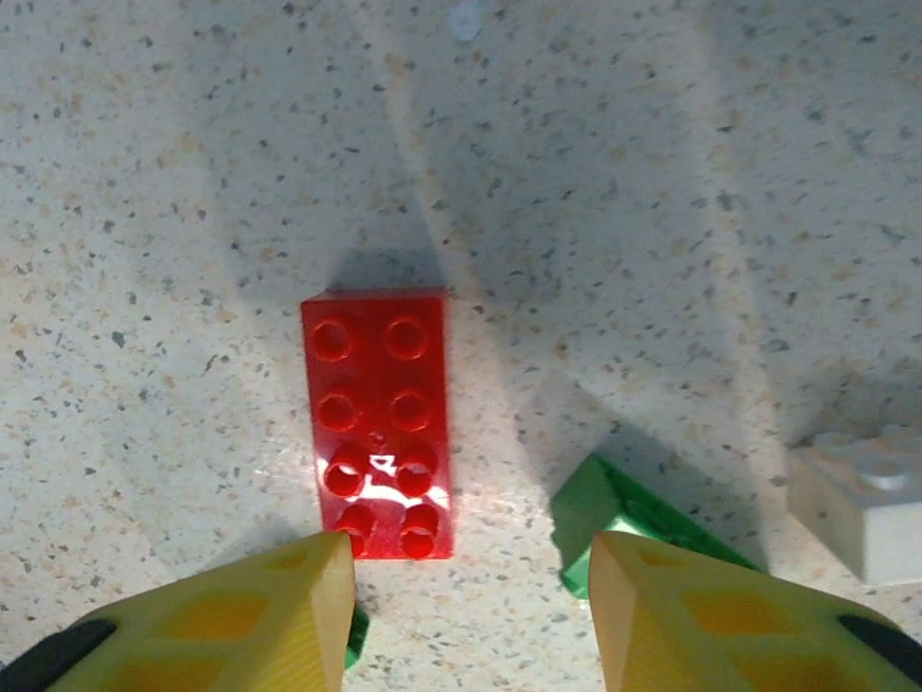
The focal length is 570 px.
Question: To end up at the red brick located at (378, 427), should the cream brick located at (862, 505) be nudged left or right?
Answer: left

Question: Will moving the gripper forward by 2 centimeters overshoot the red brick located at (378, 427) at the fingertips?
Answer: no

